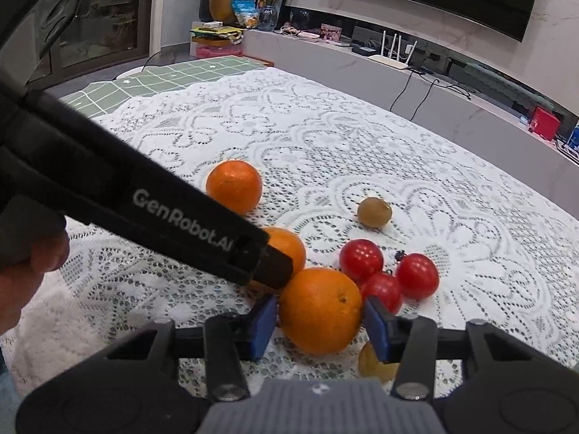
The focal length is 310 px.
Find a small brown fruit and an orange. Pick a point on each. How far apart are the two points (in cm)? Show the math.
Small brown fruit: pixel (373, 213), depth ≈ 25.0 cm
Orange: pixel (320, 301), depth ≈ 13.9 cm
Gap in the image plane ≈ 6.2 cm
Depth gap = 25.0 - 13.9 = 11.1 cm
Distance = √(gap in the image plane² + depth gap²) = √(6.2² + 11.1²) = 12.7 cm
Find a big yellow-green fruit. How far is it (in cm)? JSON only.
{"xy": [371, 367], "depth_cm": 15.2}
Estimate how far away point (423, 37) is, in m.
1.434
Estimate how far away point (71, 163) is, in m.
0.049
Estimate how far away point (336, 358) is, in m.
0.169
